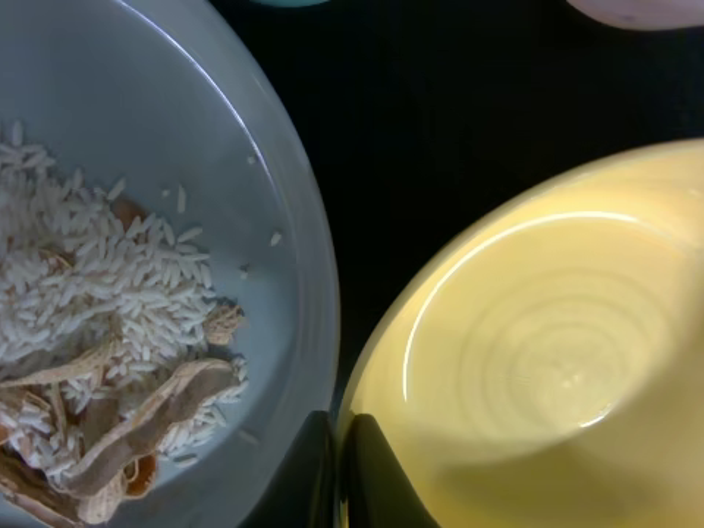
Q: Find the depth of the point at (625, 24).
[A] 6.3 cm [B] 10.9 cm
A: B
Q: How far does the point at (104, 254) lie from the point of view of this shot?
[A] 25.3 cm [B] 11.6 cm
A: B
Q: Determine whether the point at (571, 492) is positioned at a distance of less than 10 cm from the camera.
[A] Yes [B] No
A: B
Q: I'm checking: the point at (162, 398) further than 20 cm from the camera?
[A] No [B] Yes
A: A
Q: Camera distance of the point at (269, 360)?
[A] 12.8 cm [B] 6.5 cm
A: A
